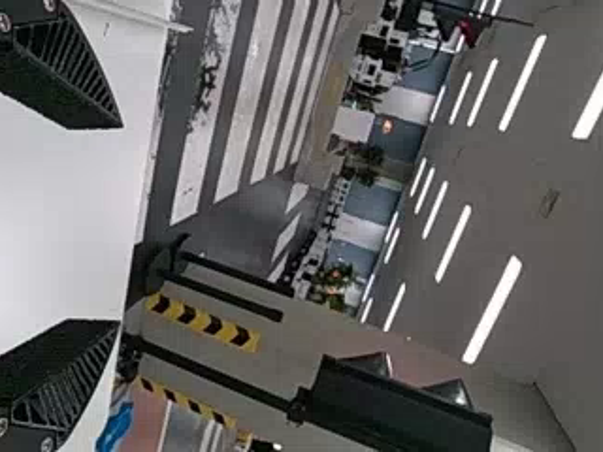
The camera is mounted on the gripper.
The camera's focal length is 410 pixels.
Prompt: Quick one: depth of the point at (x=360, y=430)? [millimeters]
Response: 1698mm.

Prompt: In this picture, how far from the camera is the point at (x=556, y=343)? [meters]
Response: 3.001m.

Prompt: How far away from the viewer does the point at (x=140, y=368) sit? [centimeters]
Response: 274.2cm.

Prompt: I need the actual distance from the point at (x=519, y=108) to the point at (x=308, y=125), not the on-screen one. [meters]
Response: 2.825m.

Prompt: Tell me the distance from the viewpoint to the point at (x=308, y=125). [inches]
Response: 247.9in.

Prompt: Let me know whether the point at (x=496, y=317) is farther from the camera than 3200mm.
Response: Yes.

